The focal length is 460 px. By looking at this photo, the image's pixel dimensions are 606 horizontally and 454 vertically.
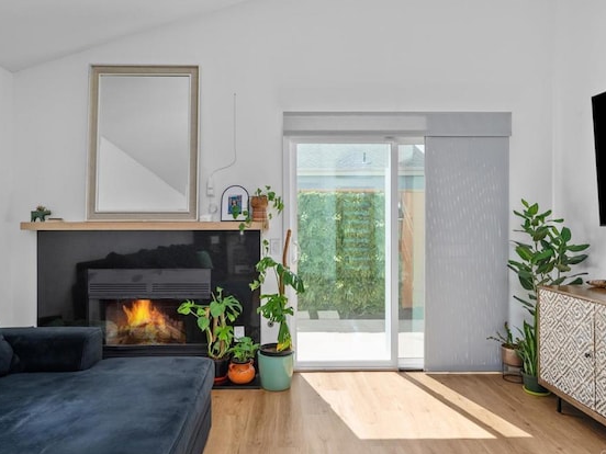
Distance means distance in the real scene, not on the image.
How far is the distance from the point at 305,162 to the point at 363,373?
176 cm

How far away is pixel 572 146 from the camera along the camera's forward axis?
3.51 m

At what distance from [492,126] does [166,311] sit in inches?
118

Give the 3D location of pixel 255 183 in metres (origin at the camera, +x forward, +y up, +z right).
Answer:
(3.62, 0.34, -0.38)

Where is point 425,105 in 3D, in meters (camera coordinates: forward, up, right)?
(3.68, 0.97, 0.98)

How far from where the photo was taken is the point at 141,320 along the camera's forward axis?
361cm

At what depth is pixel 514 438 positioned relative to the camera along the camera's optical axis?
8.46 feet

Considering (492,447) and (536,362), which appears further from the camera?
(536,362)

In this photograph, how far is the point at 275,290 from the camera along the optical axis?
3653 millimetres

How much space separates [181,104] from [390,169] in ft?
5.71

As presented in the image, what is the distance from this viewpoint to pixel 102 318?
11.7 feet

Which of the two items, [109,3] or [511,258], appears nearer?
[109,3]

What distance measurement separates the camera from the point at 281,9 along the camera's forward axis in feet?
11.9

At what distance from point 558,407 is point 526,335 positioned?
1.73 feet

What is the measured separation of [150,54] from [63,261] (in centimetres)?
176

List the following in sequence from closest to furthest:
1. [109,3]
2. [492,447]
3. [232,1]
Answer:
1. [492,447]
2. [109,3]
3. [232,1]

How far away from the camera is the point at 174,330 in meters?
3.61

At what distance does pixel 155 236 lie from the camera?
3511 mm

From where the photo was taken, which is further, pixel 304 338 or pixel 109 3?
pixel 304 338

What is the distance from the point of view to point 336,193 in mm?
3779

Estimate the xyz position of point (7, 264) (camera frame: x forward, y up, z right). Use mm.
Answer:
(3441, -289, -2258)

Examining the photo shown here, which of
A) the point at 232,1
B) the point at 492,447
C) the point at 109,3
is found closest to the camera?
the point at 492,447

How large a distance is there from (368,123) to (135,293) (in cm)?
225
